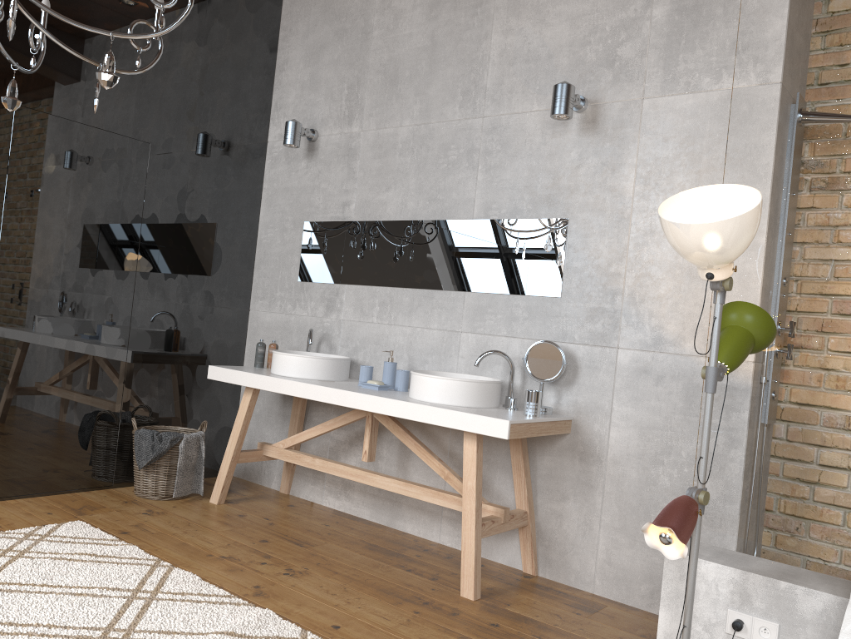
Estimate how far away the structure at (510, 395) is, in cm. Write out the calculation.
Edges: (477, 357), (516, 409)
True span ~ 30.7 cm
Span in pixels = sqrt((516 - 477)**2 + (409 - 357)**2) = 65 px
Focal length ~ 740 px
Distance = focal length * true span / span in pixels = 740 * 30.7 / 65 = 349.5 cm
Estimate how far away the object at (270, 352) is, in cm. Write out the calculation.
Edges: (275, 342), (266, 367)
True span ~ 15.8 cm
Span in pixels = sqrt((275 - 266)**2 + (367 - 342)**2) = 27 px
Distance = focal length * true span / span in pixels = 740 * 15.8 / 27 = 433.0 cm
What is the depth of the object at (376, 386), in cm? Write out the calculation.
Edges: (359, 385), (392, 386)
True span ~ 17.0 cm
Span in pixels = sqrt((392 - 359)**2 + (386 - 385)**2) = 33 px
Distance = focal length * true span / span in pixels = 740 * 17.0 / 33 = 381.2 cm
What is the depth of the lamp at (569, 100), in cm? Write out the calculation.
Edges: (564, 81), (564, 120)
True span ~ 17.8 cm
Span in pixels = 120 - 81 = 39 px
Distance = focal length * true span / span in pixels = 740 * 17.8 / 39 = 337.7 cm
